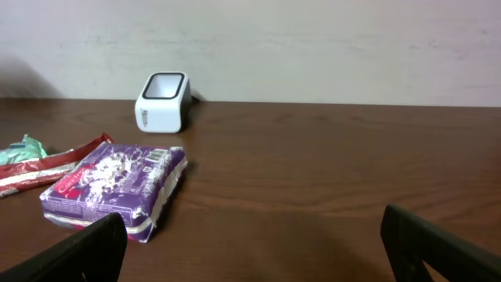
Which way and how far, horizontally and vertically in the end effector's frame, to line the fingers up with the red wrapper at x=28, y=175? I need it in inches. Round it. The gripper should go 12 inches left and 5 inches down.
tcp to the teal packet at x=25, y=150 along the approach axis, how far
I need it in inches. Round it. 10 inches or so.
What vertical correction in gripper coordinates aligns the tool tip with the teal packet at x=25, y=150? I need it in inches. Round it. In the gripper's own frame, the vertical correction needed to align with the teal packet at x=25, y=150 is 4 inches down.
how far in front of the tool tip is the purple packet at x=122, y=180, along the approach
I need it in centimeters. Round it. That'd be 17 centimeters.
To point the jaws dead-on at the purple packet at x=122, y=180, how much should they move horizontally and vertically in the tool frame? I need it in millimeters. Shift 142 millimeters left and 88 millimeters down.
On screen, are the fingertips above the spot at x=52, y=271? Yes.
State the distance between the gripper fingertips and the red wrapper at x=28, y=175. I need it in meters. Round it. 0.40 meters, roughly.
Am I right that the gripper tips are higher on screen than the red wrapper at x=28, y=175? No.
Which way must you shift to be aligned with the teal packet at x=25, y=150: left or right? Left!
